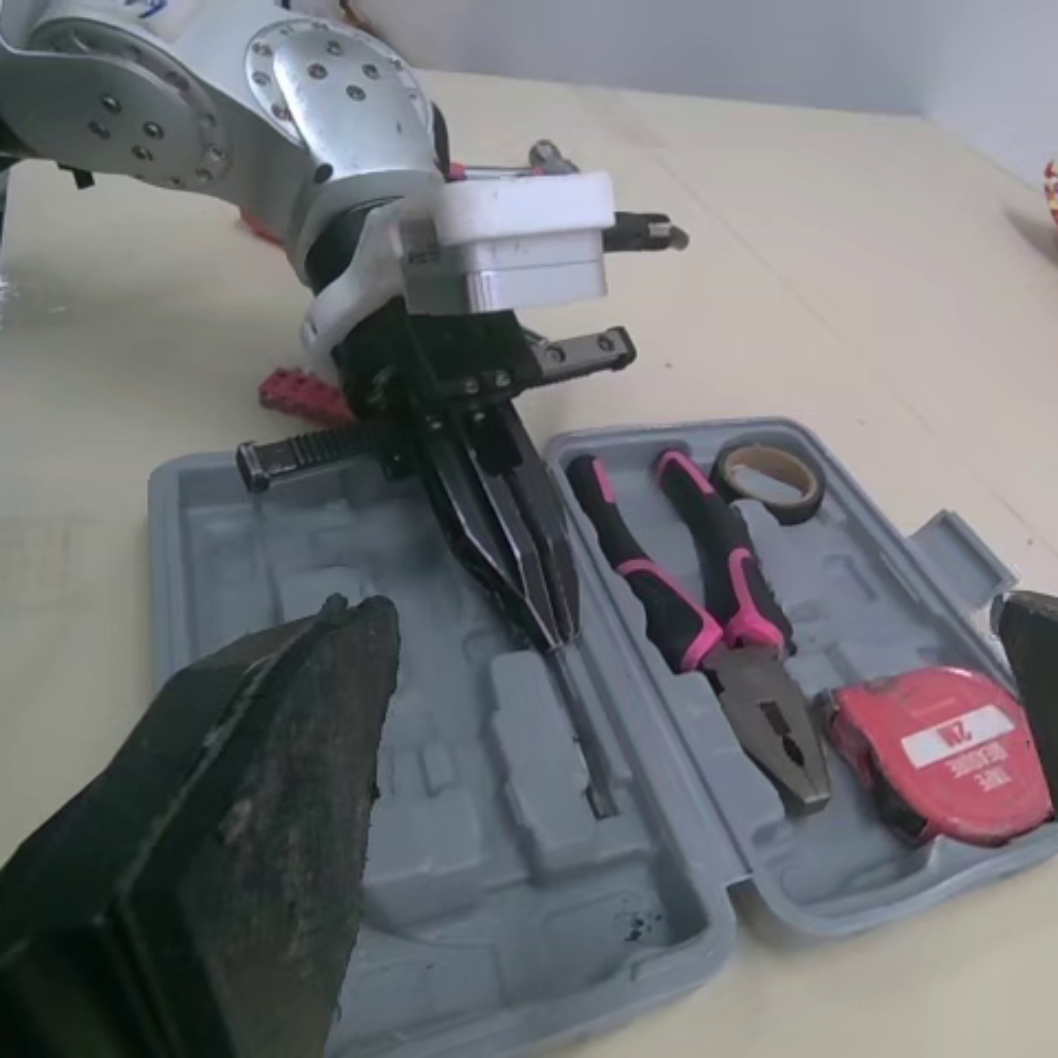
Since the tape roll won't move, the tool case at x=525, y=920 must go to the right in the image to meet it.
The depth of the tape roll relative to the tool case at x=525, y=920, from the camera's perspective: farther.
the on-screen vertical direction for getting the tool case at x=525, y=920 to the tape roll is up
